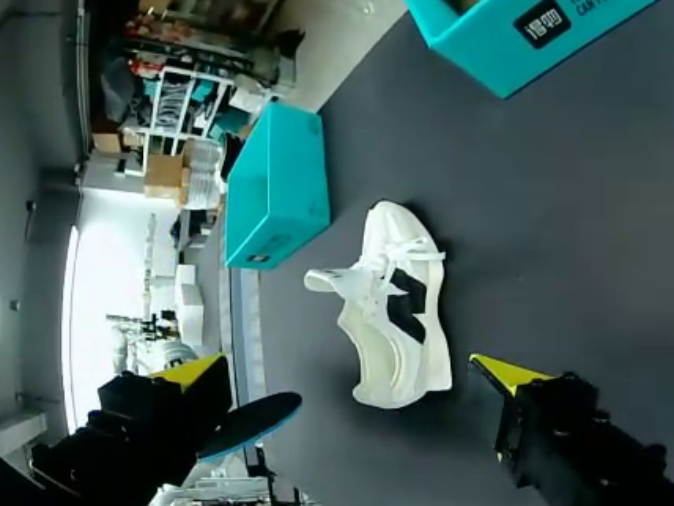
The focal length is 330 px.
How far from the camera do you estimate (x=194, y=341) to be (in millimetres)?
2082

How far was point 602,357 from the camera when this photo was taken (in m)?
0.23

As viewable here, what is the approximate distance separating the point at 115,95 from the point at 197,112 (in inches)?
43.80

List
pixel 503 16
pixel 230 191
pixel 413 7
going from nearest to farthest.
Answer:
pixel 503 16 → pixel 413 7 → pixel 230 191

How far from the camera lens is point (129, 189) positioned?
14.142 ft

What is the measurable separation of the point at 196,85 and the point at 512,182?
3.63 metres

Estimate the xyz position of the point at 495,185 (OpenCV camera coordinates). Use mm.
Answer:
(193, -82, 365)

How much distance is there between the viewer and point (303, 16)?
3174mm

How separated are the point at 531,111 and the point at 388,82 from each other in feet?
1.03

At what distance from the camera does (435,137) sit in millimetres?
453

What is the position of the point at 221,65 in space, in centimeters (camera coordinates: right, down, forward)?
(-119.5, -188.2, 282.1)

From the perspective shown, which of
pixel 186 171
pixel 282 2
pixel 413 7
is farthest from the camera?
pixel 282 2

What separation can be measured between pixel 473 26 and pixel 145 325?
6.220ft

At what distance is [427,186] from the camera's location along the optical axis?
0.46m

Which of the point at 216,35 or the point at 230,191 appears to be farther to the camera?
the point at 216,35

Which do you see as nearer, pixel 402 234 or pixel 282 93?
pixel 402 234

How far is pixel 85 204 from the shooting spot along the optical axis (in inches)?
156.90

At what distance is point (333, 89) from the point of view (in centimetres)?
238.7

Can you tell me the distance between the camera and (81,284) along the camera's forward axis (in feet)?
12.02

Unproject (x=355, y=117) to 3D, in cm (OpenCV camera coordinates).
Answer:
(3.6, -27.9, 64.2)

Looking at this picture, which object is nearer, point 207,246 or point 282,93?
point 207,246

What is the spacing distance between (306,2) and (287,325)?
398.8cm

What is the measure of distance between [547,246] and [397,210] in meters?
0.22
